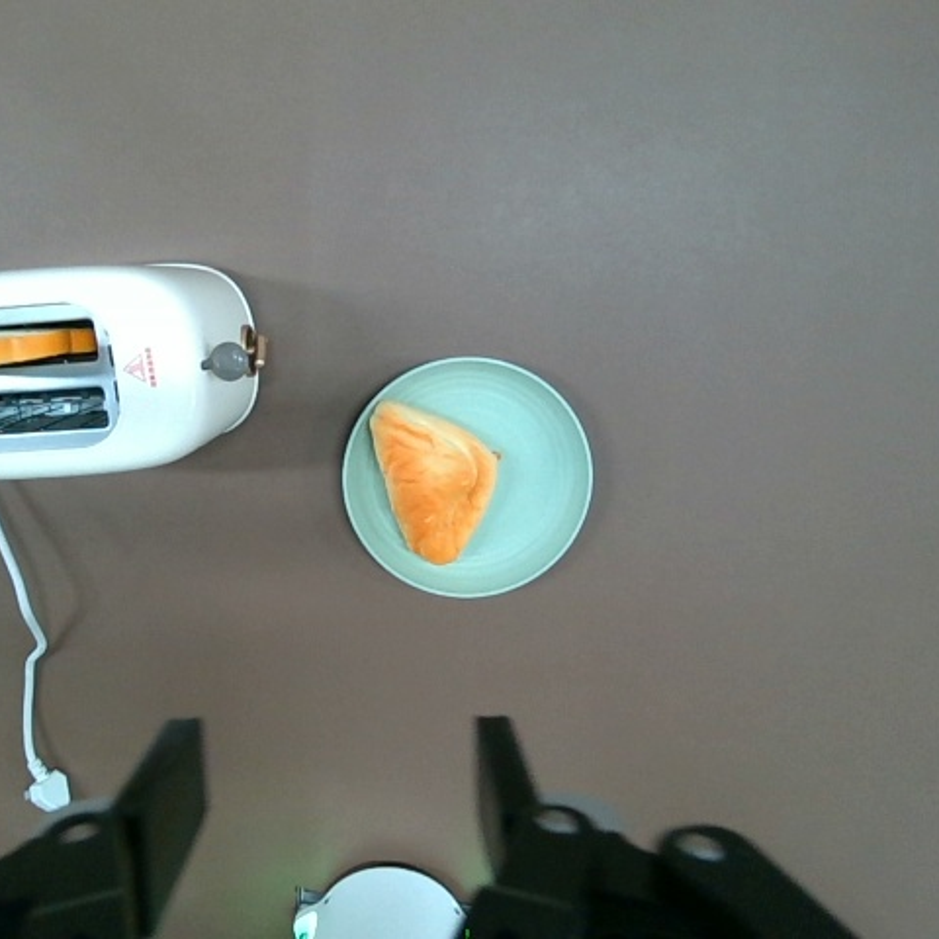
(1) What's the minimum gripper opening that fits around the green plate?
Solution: 7.9 in
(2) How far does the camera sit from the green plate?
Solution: 24.0 in
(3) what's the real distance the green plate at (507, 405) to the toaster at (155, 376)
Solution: 11.1 in
